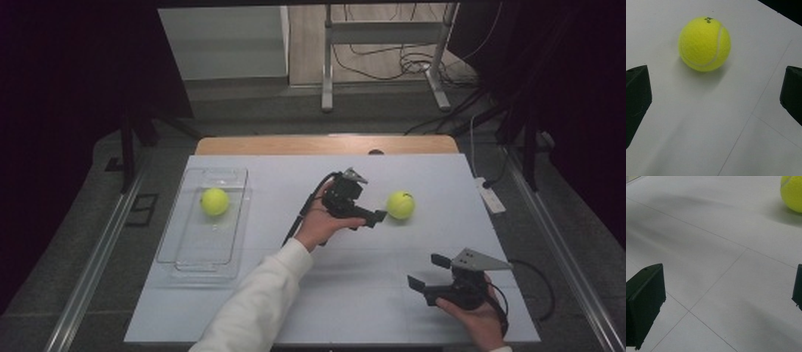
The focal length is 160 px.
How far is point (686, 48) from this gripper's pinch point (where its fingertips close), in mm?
89

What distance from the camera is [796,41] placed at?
31.5 centimetres

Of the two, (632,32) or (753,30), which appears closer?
(632,32)

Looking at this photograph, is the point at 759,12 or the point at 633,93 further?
the point at 759,12

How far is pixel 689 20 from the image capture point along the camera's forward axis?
0.886 feet

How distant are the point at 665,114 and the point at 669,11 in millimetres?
186

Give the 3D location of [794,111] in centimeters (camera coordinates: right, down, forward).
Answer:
(4.5, 1.3, 9.1)

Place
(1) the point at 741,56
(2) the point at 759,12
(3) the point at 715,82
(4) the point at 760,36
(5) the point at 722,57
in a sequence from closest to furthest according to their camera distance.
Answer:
(5) the point at 722,57 < (3) the point at 715,82 < (1) the point at 741,56 < (4) the point at 760,36 < (2) the point at 759,12

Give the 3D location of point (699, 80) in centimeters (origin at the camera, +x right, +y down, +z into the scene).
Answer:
(-2.0, -1.0, 21.6)

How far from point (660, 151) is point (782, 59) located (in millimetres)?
240

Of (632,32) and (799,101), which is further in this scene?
(632,32)

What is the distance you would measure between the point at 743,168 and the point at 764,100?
0.095 m

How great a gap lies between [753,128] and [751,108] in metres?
0.028

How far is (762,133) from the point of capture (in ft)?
0.664

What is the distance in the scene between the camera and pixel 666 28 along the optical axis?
0.247 metres

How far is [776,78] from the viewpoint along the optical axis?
25.4cm

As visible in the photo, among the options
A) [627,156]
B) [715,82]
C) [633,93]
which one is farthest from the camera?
[715,82]

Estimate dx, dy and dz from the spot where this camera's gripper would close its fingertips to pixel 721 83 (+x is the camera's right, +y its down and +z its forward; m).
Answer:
(0.011, -0.002, 0.115)

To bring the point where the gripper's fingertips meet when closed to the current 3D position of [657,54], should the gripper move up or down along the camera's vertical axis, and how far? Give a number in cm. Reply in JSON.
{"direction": "up", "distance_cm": 4.2}

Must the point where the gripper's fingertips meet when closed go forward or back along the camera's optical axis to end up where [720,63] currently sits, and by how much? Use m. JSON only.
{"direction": "forward", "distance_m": 0.088}

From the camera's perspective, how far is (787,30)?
0.326 meters

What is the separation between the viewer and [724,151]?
0.588 feet

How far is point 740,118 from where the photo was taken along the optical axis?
0.204m

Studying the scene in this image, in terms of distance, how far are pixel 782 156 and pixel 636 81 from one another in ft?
0.618

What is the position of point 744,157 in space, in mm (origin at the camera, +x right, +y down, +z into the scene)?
(34, 79, 182)

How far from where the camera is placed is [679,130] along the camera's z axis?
0.177 m

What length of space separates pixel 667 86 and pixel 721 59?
0.246 feet
